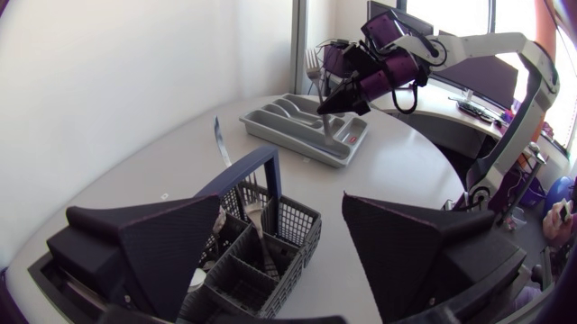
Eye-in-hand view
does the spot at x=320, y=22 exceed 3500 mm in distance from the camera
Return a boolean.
False
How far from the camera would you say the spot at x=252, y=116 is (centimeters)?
67.0 cm.
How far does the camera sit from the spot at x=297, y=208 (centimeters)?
27.8 cm.
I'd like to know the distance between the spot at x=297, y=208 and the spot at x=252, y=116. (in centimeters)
44.9 cm.
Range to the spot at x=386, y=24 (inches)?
9.7 in.
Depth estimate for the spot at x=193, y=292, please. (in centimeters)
16.9 cm.
